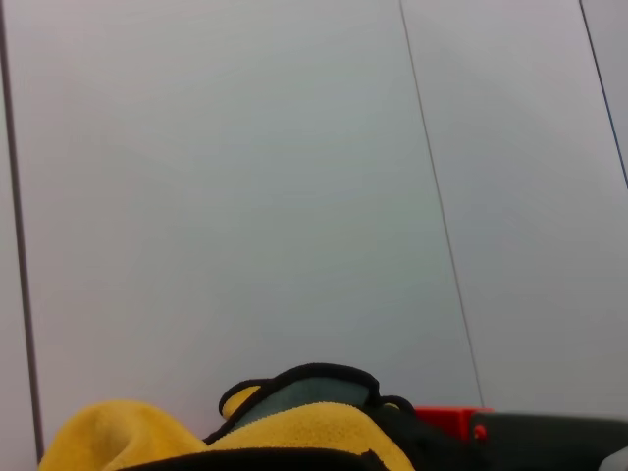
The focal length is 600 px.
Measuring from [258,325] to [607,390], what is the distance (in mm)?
479

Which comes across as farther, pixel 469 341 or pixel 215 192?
pixel 469 341

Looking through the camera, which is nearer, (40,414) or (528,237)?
(40,414)

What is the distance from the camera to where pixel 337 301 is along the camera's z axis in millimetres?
492

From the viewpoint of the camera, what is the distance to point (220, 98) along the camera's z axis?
47.2 cm

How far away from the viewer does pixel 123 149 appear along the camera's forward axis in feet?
1.361

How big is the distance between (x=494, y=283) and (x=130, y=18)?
16.71 inches

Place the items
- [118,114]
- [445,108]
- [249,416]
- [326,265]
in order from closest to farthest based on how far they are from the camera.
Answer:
[249,416], [118,114], [326,265], [445,108]

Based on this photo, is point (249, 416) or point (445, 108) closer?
point (249, 416)

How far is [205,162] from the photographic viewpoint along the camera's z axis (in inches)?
17.72

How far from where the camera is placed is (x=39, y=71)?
0.395 m

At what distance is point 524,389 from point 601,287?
216 mm

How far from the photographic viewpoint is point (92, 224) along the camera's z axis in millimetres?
390

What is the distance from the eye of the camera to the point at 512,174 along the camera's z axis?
689mm

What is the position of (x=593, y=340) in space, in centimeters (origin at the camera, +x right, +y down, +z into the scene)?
(33.4, 12.0, 70.7)

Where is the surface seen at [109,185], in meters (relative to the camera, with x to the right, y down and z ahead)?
(-0.133, -0.035, 0.403)

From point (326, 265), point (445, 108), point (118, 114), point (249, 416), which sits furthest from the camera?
point (445, 108)

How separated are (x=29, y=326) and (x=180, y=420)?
110 mm

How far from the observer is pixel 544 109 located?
763 millimetres

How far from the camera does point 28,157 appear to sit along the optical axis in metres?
0.378

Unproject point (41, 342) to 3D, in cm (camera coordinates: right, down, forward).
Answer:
(-15.7, 6.2, 35.6)

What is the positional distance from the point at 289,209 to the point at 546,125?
0.432 m

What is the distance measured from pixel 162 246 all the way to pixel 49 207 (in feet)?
0.247
